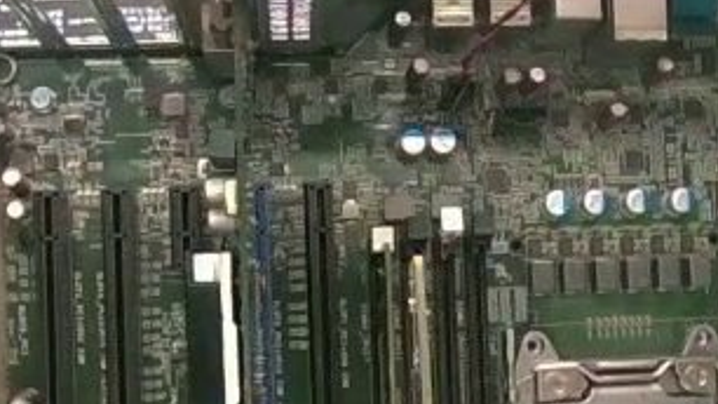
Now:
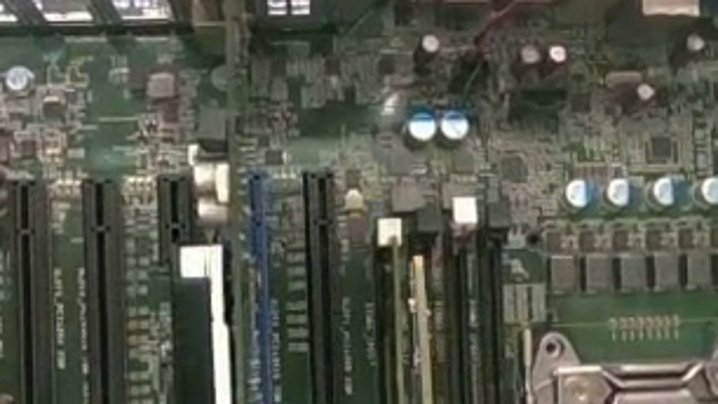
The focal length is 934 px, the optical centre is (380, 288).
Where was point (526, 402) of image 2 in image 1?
[509, 396]
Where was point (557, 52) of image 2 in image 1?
[537, 73]
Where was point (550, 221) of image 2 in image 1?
[531, 229]
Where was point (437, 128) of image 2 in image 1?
[427, 142]
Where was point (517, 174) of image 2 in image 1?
[501, 185]
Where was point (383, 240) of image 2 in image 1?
[377, 247]
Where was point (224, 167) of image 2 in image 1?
[232, 183]
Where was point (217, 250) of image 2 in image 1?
[225, 256]
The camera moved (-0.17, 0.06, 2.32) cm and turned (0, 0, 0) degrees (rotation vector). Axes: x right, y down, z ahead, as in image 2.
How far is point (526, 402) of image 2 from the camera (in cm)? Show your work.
Match in image 1: (509, 396)
Lens distortion: small
Without the rotation = (509, 396) rotated by (0, 0, 0) degrees = (509, 396)
Parallax in x = 509 - 526 = -17 px
Pixels from centre = 509 - 380 = 129 px
Depth = (focal length * move right - pixels from centre * move ahead) / parallax = (934 * (-0.17) - 129 * 2.32) / (-17) = (-158.78 - 299.28) / (-17) = -458.06 / (-17) = 26.9 cm
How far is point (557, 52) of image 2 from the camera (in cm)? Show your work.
Match in image 1: (537, 73)
Lens distortion: small
Without the rotation = (537, 73) rotated by (0, 0, 0) degrees = (537, 73)
Parallax in y = 73 - 52 = 21 px
Pixels from centre = 73 - 288 = -215 px
Depth = (focal length * move down - pixels from centre * move ahead) / parallax = (934 * 0.06 - (-215) * 2.32) / 21 = (56.04 - (-498.8)) / 21 = 554.84 / 21 = 26.4 cm
